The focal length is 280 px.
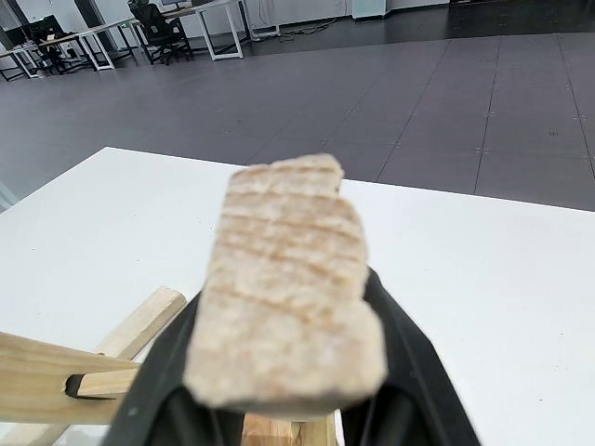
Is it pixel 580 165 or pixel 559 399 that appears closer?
pixel 559 399

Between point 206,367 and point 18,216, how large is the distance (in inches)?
29.38

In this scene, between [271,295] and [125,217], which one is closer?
[271,295]

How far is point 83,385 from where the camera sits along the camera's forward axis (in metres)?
0.159

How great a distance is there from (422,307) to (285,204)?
245 mm

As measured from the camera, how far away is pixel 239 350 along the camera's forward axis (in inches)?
2.49

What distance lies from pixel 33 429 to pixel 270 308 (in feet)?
1.080

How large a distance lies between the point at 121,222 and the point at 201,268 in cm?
21.6

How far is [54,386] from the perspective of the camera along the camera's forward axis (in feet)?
0.503

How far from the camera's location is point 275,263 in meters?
0.069

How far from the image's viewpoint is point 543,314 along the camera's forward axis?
9.72 inches

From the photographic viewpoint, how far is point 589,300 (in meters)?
0.247

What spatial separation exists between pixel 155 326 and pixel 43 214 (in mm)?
450

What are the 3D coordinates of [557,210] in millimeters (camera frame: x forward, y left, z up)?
(319, -296, 32)

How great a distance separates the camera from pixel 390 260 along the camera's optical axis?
31.7 cm

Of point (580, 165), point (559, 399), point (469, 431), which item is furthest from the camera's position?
point (580, 165)

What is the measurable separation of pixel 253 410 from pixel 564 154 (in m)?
1.760

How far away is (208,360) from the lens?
6.3cm

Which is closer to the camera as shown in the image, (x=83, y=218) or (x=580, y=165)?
(x=83, y=218)

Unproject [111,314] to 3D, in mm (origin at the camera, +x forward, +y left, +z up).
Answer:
(341, 224, -92)

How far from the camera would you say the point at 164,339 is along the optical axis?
6.9 centimetres

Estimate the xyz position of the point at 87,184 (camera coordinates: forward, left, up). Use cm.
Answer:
(60.1, 44.4, 11.5)

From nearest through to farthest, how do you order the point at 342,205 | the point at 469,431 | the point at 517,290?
the point at 469,431 → the point at 342,205 → the point at 517,290
